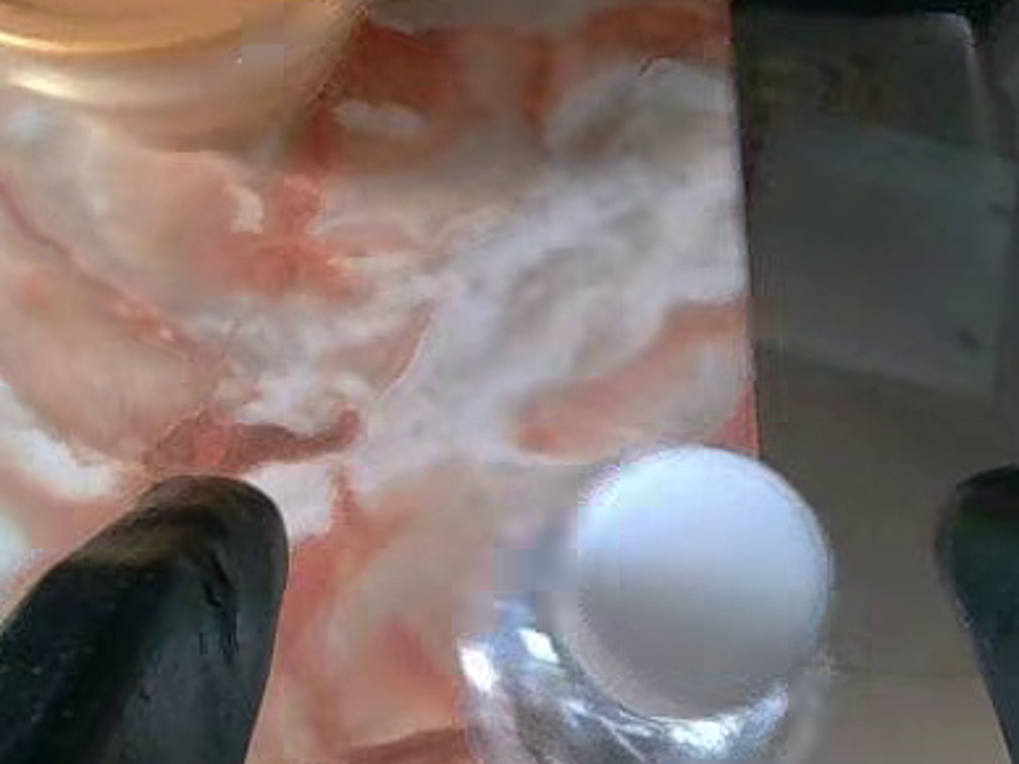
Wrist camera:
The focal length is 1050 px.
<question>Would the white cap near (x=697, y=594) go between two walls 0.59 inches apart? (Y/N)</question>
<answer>N</answer>
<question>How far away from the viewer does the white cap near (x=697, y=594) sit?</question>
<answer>112 millimeters</answer>
